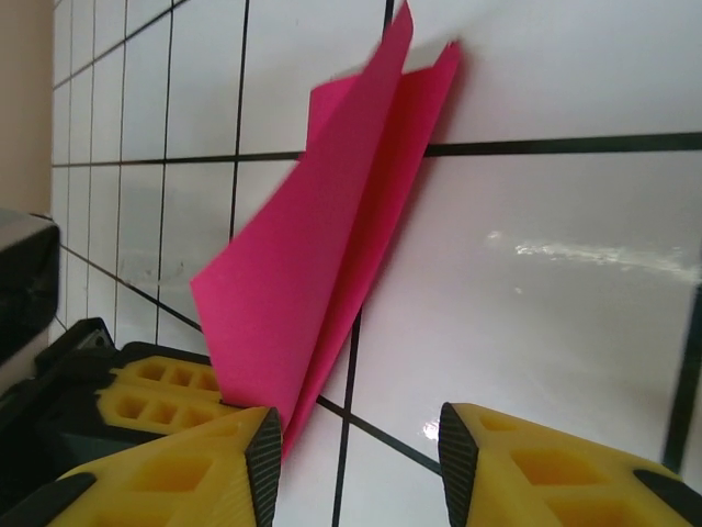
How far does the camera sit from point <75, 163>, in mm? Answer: 489
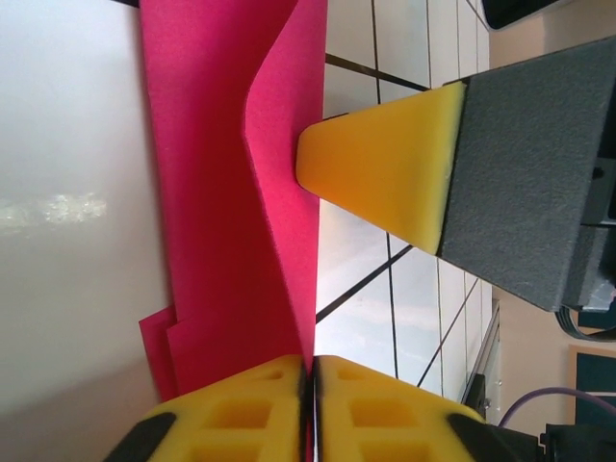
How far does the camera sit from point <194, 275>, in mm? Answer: 95
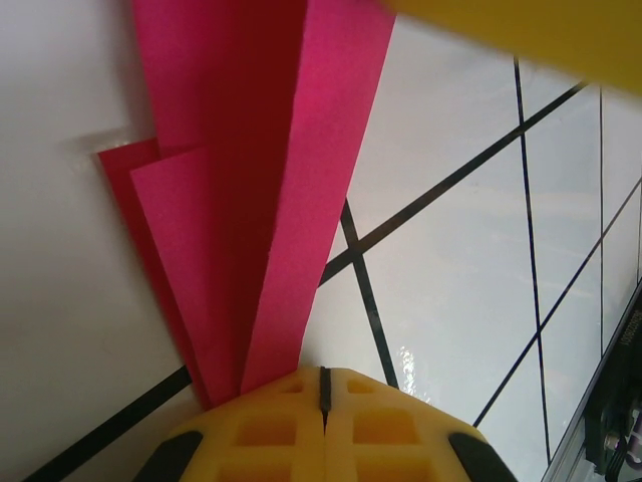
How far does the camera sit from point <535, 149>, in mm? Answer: 164
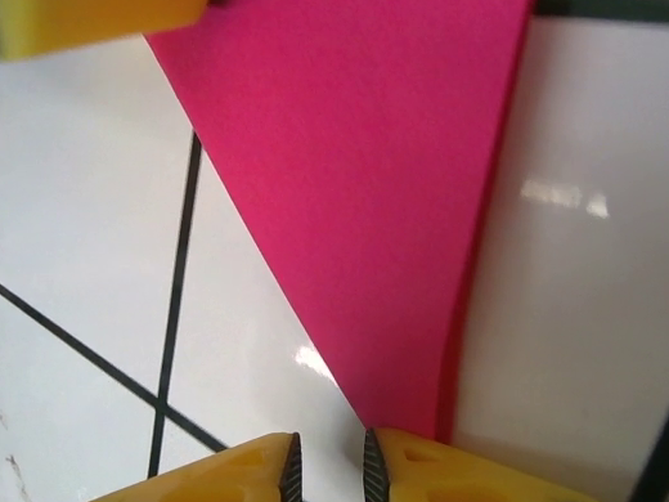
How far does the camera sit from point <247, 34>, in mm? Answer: 101
